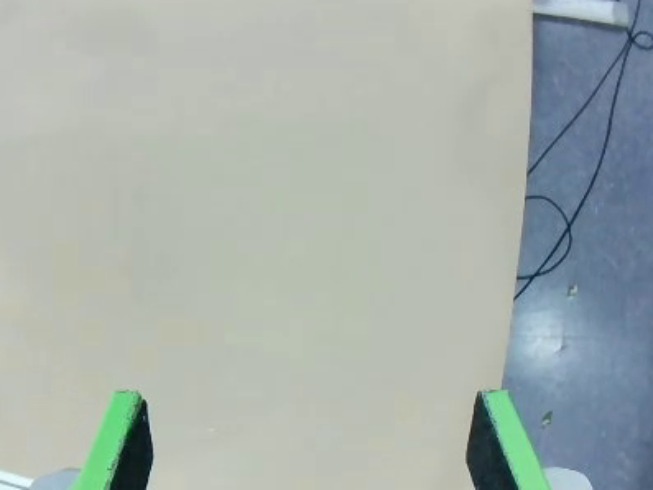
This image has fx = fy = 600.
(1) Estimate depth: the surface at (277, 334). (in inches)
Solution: about 21.6 in
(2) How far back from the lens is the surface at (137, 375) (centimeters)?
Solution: about 56.3 cm
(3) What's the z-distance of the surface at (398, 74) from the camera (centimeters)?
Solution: about 52.0 cm
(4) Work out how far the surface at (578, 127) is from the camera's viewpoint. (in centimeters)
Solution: about 135.6 cm
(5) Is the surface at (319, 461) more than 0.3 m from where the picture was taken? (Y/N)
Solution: Y
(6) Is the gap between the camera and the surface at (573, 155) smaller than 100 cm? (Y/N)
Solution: N
